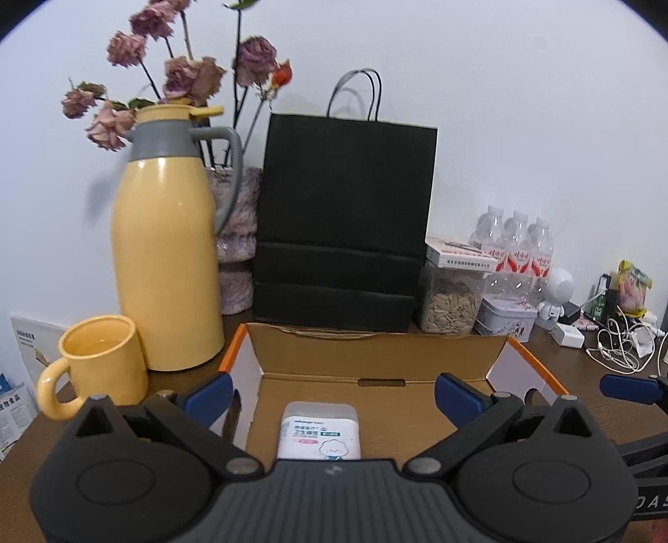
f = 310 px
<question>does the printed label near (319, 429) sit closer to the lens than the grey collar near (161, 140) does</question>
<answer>yep</answer>
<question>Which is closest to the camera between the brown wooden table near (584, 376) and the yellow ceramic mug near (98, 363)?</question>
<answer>Going with the yellow ceramic mug.</answer>
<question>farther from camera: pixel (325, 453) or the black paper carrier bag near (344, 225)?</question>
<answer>The farther one is the black paper carrier bag near (344, 225).</answer>
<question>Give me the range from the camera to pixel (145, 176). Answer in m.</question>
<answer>I'd say 0.272 m.</answer>
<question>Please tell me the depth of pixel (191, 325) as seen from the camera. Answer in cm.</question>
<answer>That's 34.1 cm.</answer>
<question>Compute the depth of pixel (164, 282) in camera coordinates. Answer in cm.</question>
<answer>Pixel (164, 282) sits about 30.7 cm away.</answer>
